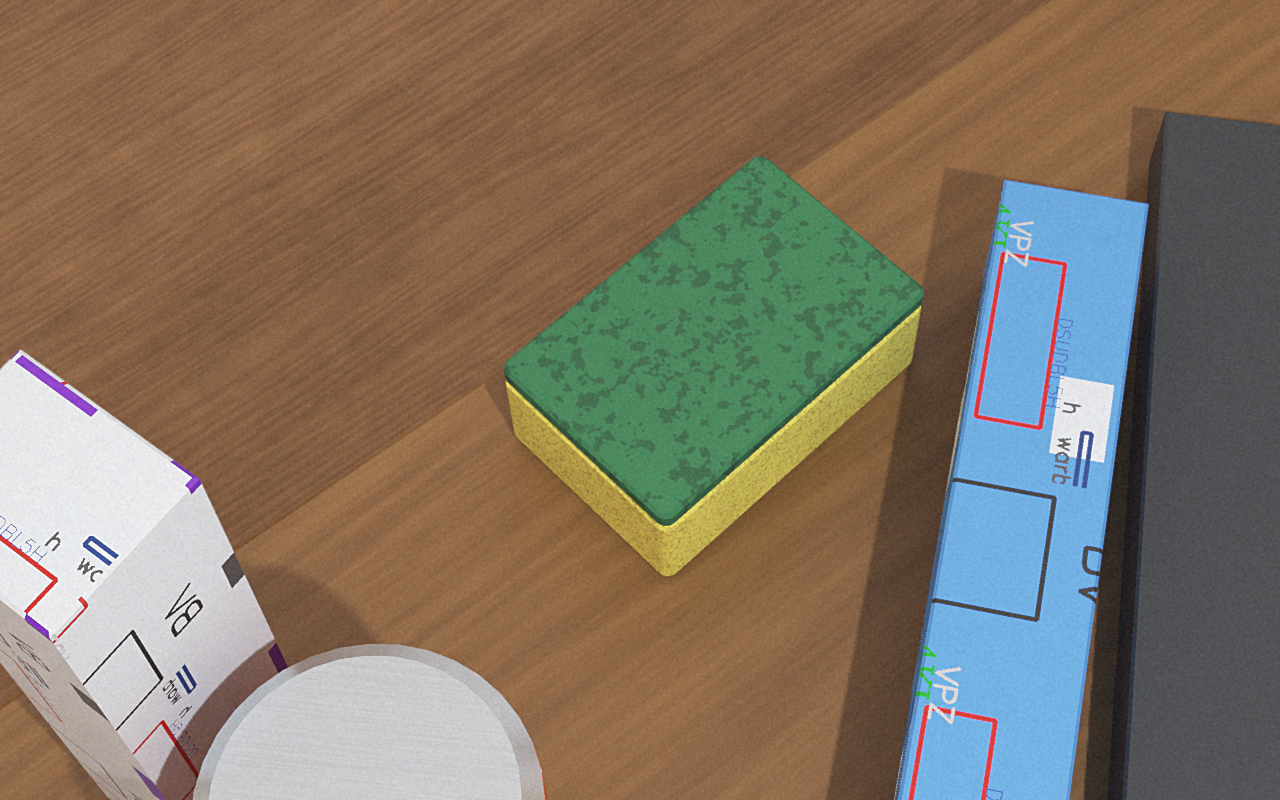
<question>Looking at this photo, would you say the box at (118, 592) is nearer to the camera than the sponge at (713, 362)?</question>
<answer>Yes.</answer>
<question>Camera-wise, pixel (538, 316) or pixel (1137, 360), which is closer?</question>
<answer>Pixel (1137, 360).</answer>
<question>Please tell me the depth of pixel (1070, 215) as seen from the camera. Give it in centimetres.</question>
<answer>Around 53.9 centimetres.</answer>
<question>Work out how far pixel (115, 485) is from the camera's viewpoint. Give it in centimetres.</question>
<answer>Around 37.3 centimetres.</answer>
